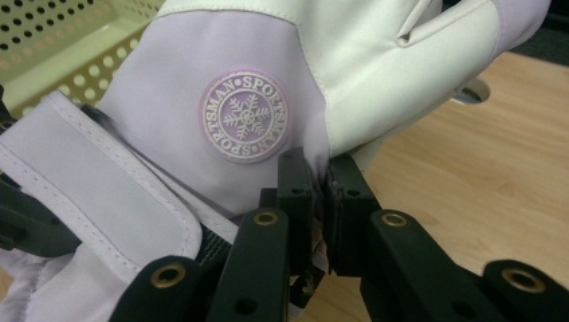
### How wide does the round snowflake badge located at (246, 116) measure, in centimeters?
~2.7 cm.

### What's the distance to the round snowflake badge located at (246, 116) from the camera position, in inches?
~3.6 in.

